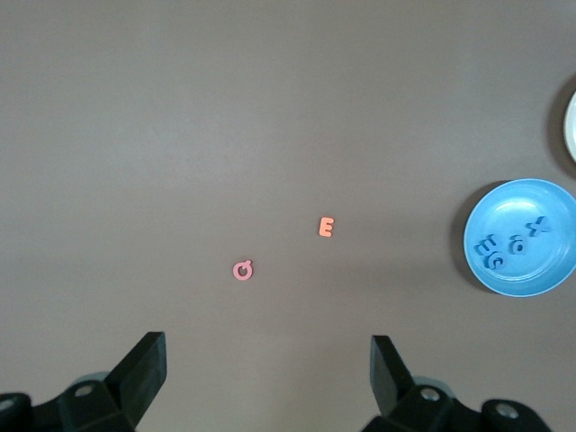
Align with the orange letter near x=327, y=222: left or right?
Right.
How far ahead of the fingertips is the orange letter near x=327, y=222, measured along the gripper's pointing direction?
432 mm.
